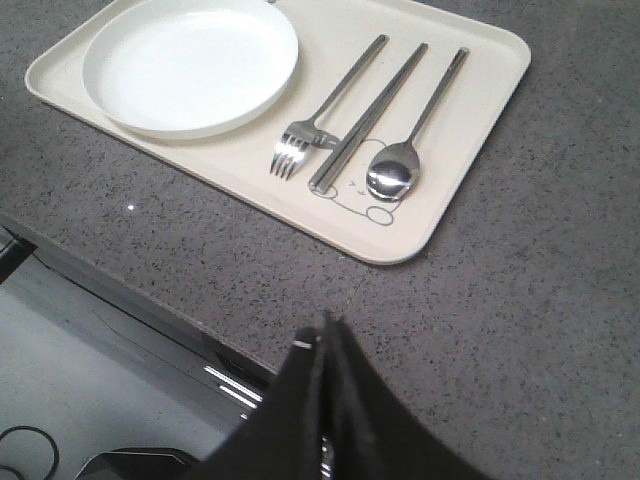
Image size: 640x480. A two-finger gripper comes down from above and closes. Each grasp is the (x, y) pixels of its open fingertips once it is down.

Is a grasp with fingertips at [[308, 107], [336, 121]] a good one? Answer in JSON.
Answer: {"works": true}

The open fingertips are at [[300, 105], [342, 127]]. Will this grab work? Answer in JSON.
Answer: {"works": true}

